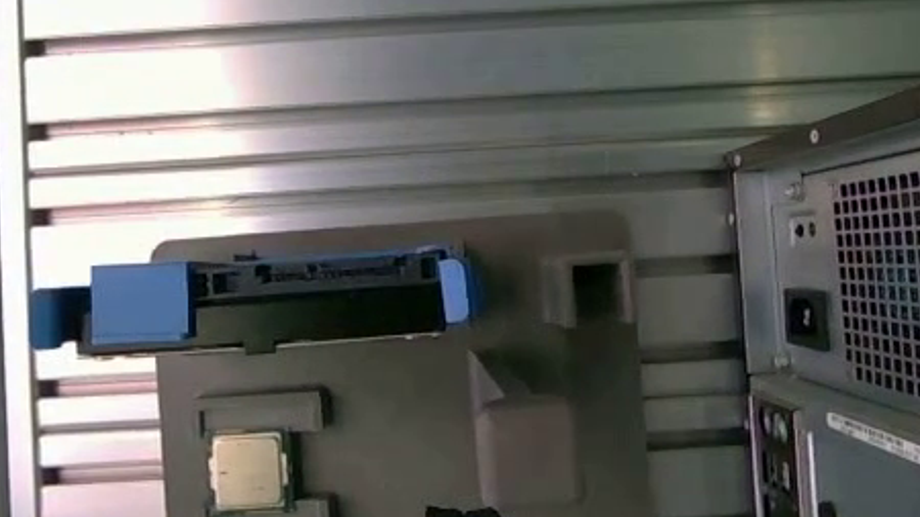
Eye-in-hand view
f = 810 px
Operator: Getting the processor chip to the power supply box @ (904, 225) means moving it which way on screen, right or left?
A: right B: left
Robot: A
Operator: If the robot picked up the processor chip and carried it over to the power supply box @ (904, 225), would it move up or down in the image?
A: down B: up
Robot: B
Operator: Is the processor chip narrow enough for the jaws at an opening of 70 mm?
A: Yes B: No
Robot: A
